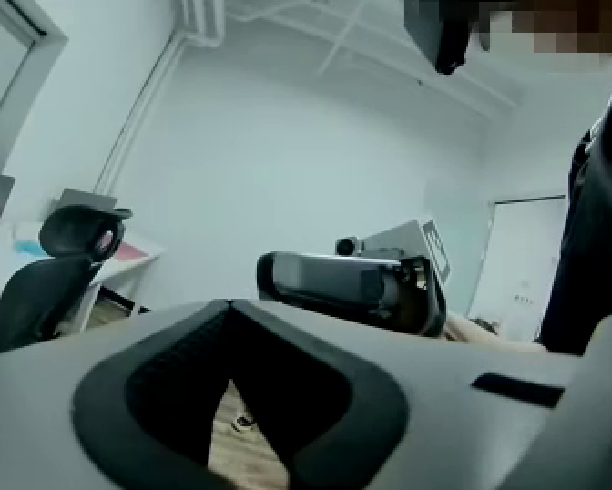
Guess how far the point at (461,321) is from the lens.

That's 0.292 m.

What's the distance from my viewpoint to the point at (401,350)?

Looks like 0.083 m.

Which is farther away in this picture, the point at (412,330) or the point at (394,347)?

The point at (412,330) sits farther back.

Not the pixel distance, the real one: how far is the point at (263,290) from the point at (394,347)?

~0.105 m

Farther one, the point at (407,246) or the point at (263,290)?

The point at (407,246) is more distant.

